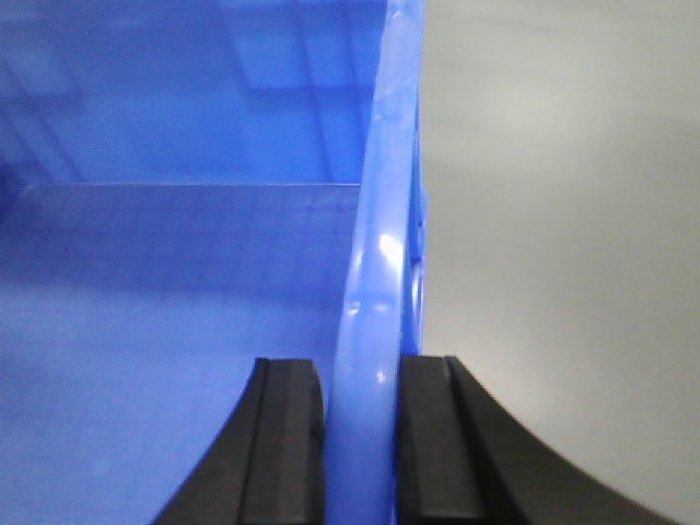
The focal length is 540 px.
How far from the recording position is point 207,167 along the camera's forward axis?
14.79 inches

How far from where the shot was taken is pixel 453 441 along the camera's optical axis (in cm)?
9.0

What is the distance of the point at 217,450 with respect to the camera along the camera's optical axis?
8.5cm

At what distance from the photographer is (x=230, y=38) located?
0.282m

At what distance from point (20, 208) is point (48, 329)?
0.115 m

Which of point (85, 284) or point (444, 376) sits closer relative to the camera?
point (444, 376)

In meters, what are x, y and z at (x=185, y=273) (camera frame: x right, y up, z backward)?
(-0.107, -0.020, -0.351)

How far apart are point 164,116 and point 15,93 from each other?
8.9 cm

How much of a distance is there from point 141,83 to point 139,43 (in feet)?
0.107

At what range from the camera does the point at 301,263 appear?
34.5 centimetres

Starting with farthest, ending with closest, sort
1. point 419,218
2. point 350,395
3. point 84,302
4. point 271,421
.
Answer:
point 84,302 → point 419,218 → point 350,395 → point 271,421

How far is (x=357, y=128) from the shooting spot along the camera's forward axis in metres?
0.329

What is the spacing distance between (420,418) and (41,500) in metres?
0.282

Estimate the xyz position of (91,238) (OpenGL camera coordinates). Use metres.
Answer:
(-0.179, 0.003, -0.377)

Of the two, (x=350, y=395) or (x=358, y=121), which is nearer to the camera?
(x=350, y=395)

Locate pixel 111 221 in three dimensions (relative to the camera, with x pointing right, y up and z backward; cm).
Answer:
(-16.9, 1.6, -38.4)

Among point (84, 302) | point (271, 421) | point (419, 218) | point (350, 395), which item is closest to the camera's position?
point (271, 421)

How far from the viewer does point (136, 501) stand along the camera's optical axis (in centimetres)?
28.6

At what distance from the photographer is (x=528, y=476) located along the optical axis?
2.84 inches

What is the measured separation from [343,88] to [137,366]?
0.198m

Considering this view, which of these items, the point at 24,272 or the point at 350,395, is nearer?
the point at 350,395

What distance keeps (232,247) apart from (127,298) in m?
0.072

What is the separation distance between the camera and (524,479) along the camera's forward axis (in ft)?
0.234
